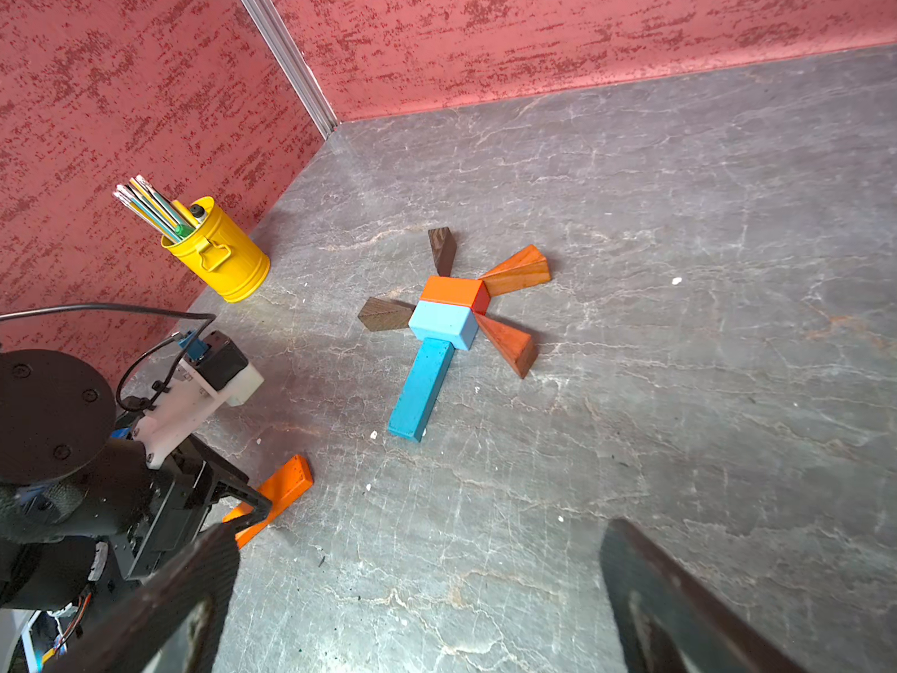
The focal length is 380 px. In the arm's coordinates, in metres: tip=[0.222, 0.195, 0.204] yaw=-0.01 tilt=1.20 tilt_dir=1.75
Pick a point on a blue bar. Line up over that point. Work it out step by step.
Blue bar: pixel (421, 389)
Where the gripper would land: (548, 620)
Offset right in the picture: about -0.075 m
Offset up in the picture: about 0.159 m
Picture right, in the arm's axes = (cos(yaw), sin(yaw)) = (cos(-0.01), sin(-0.01)) = (1.000, -0.010)
Picture up, in the arm's axes = (-sin(yaw), cos(yaw)) = (0.010, 1.000)
Move = offset right * picture right + offset up * picture up = -0.075 * (1.000, -0.010) + 0.159 * (0.010, 1.000) = (-0.073, 0.160) m
New position = tip + move = (0.222, 0.195) + (-0.073, 0.160) = (0.149, 0.355) m
Length of the move = sqrt((-0.073)^2 + 0.160^2) = 0.176 m
Lined up already (within 0.02 m)? 0.176 >= 0.02, so no
